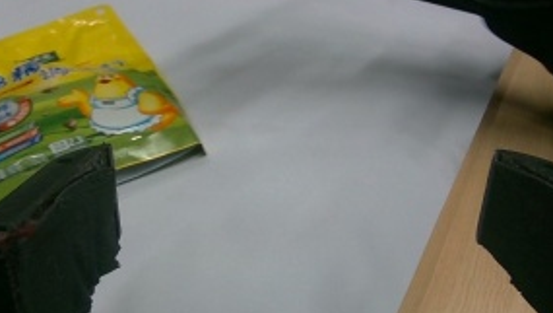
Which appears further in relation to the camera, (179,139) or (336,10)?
(336,10)

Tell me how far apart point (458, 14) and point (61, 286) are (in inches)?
21.48

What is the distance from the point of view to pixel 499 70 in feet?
1.342

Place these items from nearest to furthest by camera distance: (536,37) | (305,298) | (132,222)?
(305,298), (132,222), (536,37)

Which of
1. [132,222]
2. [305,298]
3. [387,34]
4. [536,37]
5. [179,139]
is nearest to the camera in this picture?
[305,298]

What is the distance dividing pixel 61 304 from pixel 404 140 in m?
0.272

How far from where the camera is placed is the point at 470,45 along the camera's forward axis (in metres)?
0.444

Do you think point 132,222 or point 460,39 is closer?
point 132,222

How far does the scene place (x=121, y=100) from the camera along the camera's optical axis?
0.888 ft

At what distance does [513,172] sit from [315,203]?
167 mm

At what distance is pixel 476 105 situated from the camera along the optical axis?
1.165 feet

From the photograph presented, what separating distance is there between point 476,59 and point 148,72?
0.315 meters

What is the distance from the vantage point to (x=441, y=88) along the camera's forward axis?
1.216 feet

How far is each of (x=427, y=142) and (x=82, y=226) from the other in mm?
274

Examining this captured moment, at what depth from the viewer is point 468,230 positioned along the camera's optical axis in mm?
271

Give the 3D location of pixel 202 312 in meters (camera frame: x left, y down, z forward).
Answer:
(0.034, 0.070, 0.190)

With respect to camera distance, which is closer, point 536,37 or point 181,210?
point 181,210

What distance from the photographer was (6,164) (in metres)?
0.220

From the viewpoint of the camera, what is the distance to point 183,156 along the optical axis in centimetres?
26.8

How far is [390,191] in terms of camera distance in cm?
26.5

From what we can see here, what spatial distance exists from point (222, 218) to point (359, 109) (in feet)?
0.507

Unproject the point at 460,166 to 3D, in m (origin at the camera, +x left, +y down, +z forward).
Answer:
(-0.137, 0.007, 0.319)

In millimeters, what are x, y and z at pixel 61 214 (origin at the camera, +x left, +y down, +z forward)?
(36, 10, 70)
